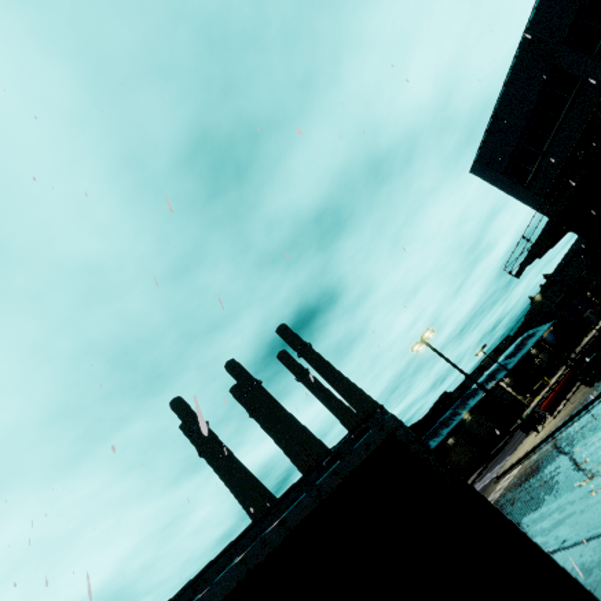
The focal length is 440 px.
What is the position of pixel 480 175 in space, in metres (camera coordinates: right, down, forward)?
(13.00, -8.77, 31.77)

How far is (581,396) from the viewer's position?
2383 centimetres

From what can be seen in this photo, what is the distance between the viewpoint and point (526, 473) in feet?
71.6

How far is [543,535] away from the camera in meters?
11.6

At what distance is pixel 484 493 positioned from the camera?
30.4m

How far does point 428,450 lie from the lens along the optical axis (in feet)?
10.2

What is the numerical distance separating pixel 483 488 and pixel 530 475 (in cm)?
1449

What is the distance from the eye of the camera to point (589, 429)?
17038 millimetres

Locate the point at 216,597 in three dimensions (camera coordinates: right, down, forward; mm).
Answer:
(-498, 1788, 2505)

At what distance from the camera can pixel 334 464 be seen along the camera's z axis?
3062 mm

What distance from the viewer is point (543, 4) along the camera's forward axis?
2454 cm

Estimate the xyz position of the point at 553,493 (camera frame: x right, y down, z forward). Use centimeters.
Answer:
(888, 675, 1426)

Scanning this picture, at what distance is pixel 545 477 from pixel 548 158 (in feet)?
66.2

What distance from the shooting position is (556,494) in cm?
1383
